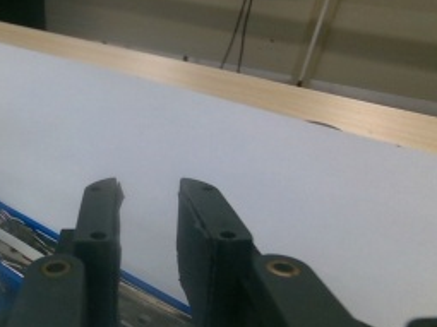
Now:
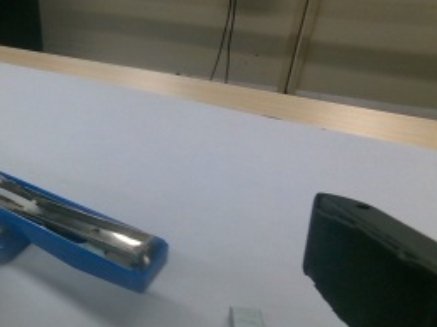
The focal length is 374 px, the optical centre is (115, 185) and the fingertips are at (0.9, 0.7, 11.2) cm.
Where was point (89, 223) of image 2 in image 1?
[134, 304]
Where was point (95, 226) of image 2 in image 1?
[143, 312]
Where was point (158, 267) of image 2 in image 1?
out of view
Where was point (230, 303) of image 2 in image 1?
out of view
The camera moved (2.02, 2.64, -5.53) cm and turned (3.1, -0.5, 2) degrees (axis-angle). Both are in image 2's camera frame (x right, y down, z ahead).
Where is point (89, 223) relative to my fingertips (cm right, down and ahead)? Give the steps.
In image 1: (134, 304)
Lens distortion: small
With the camera's turn undone = (134, 304) rotated by (-3.1, 0.5, -2) degrees = (142, 326)
Parallax in y = 326 - 223 = 103 px
Pixels from centre = 326 - 185 = 141 px
Depth = (focal length · move down - pixels from centre · move ahead) / parallax = (374 · 2.64 - 141 · (-5.53)) / 103 = (987.36 - (-779.73)) / 103 = 1767.09 / 103 = 17.2 cm
Right of the camera = (x - centre x) · depth / focal length = (89 - 115) · 17.2 / 374 = -1.2 cm
Down from the camera = (y - centre y) · depth / focal length = (223 - 185) · 17.2 / 374 = 1.7 cm
From the fingertips = (right, down, depth) - fingertips = (-1.2, 1.7, 17.2) - (0.9, 0.7, 11.2) = (-2.1, 1.0, 6.0) cm
Would the fingertips close on that exact spot? no
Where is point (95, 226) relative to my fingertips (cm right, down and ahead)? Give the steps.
In image 1: (143, 312)
Lens distortion: small
With the camera's turn undone = (143, 312) rotated by (-3.1, 0.5, -2) degrees = (152, 334)
Parallax in y = 334 - 226 = 108 px
Pixels from centre = 334 - 185 = 149 px
Depth = (focal length · move down - pixels from centre · move ahead) / parallax = (374 · 2.64 - 149 · (-5.53)) / 108 = (987.36 - (-823.97)) / 108 = 1811.33 / 108 = 16.8 cm
Right of the camera = (x - centre x) · depth / focal length = (95 - 115) · 16.8 / 374 = -0.9 cm
Down from the camera = (y - centre y) · depth / focal length = (226 - 185) · 16.8 / 374 = 1.8 cm
From the fingertips = (right, down, depth) - fingertips = (-0.9, 1.8, 16.8) - (0.9, 0.7, 11.2) = (-1.8, 1.1, 5.6) cm
Would the fingertips close on that exact spot? no
